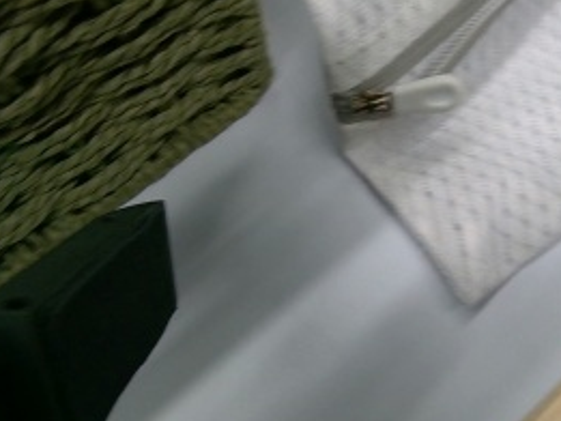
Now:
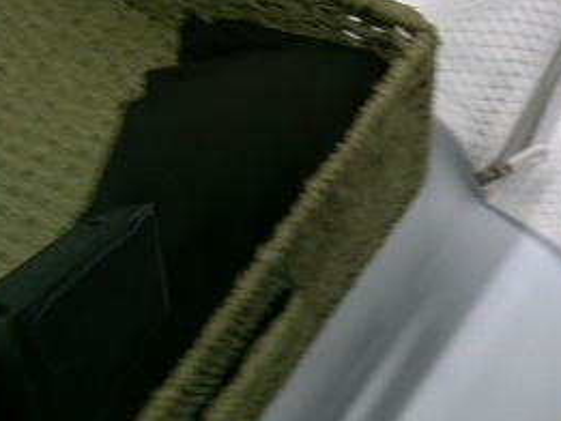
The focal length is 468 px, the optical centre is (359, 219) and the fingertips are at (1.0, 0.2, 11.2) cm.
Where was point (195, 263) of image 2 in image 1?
out of view
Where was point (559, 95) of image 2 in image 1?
[507, 23]
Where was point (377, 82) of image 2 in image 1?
out of view
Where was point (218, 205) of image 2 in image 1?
out of view
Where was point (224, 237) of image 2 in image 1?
out of view
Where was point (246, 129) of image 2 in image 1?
out of view
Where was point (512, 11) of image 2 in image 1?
out of view
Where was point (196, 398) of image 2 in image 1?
out of view
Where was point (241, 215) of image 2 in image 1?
out of view
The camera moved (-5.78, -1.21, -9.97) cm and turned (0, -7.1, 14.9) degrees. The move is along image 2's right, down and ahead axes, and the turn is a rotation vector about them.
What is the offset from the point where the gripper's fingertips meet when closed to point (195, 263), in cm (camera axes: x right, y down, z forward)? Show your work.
Same point in image 1: out of view, so can't triangulate
Estimated depth ≈ 15.9 cm
Right of the camera = (x − centre x) × depth / focal length = (195 − 359) × 15.9 / 468 = -5.6 cm
Down from the camera = (y − centre y) × depth / focal length = (263 − 219) × 15.9 / 468 = 1.5 cm
Offset = (right, down, depth) − fingertips = (-5.6, 1.5, 15.9) − (1.0, 0.2, 11.2) = (-6.6, 1.3, 4.7) cm
Between the fingers? no
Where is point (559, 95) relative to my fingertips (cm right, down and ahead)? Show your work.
Same point in image 1: (507, 23)
Lens distortion: small
Corrected for the turn = (507, 23) rotated by (0, 7.1, -14.9) degrees = (514, -26)
Parallax in y = -26 − 95 = -121 px
Pixels from centre = -26 − 219 = -245 px
Depth = (focal length × move down − pixels from centre × move ahead) / parallax = (468 × (-1.21) − (-245) × (-9.97)) / (-121) = (-566.28 − 2442.65) / (-121) = -3008.93 / (-121) = 24.9 cm
Right of the camera = (x − centre x) × depth / focal length = (559 − 359) × 24.9 / 468 = 10.6 cm
Down from the camera = (y − centre y) × depth / focal length = (95 − 219) × 24.9 / 468 = -6.6 cm
Offset = (right, down, depth) − fingertips = (10.6, -6.6, 24.9) − (1.0, 0.2, 11.2) = (9.6, -6.8, 13.7) cm
Between the fingers? no
